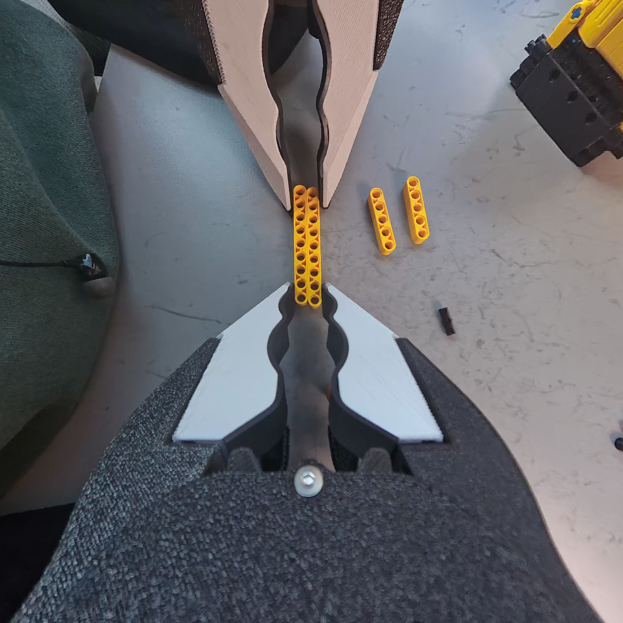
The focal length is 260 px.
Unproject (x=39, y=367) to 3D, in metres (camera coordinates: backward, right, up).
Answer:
(-0.113, -0.118, -0.024)

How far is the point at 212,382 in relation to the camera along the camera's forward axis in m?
0.077

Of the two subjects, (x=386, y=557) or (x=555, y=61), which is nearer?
(x=386, y=557)

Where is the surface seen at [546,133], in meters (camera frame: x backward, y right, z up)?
(-0.169, 0.152, 0.115)

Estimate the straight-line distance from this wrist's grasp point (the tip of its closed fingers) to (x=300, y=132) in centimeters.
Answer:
10.3

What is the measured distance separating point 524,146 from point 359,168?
0.353ft

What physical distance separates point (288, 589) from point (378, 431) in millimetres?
35

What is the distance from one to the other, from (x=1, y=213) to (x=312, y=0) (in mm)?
142

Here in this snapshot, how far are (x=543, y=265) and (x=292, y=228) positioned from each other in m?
0.154

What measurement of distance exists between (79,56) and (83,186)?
0.085 m

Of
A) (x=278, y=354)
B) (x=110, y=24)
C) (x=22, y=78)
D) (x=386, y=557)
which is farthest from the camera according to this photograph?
(x=110, y=24)

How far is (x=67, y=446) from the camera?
0.144 metres

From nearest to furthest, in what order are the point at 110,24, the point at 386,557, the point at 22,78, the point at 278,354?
the point at 386,557
the point at 278,354
the point at 22,78
the point at 110,24

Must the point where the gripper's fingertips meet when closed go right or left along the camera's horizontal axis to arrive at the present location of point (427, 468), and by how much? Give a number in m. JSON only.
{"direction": "right", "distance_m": 0.025}

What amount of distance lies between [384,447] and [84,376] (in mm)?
162

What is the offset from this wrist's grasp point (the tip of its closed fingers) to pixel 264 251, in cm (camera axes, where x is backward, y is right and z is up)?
(-0.6, -2.9, 2.2)

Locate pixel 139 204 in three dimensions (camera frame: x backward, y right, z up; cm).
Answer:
(-16.2, -10.6, 6.6)

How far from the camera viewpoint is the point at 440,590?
0.039 m

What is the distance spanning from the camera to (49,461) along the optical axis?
143 mm

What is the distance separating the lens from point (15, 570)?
12.0 cm

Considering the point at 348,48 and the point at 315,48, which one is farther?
the point at 315,48

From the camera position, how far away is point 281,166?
13.3cm

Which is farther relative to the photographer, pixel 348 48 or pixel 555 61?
pixel 555 61

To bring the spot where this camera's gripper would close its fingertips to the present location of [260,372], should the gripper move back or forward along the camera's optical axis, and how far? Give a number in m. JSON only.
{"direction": "back", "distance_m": 0.072}

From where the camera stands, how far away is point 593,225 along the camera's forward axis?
6.36 inches

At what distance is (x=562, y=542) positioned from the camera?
0.139 metres

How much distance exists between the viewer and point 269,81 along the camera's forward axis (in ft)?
0.382
